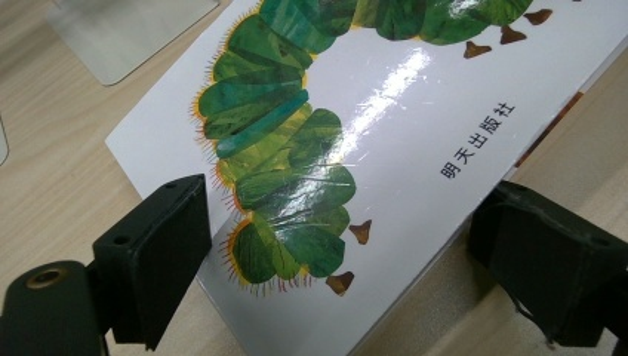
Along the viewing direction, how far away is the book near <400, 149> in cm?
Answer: 9.0 centimeters
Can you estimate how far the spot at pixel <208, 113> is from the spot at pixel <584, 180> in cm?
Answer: 12.9 centimeters
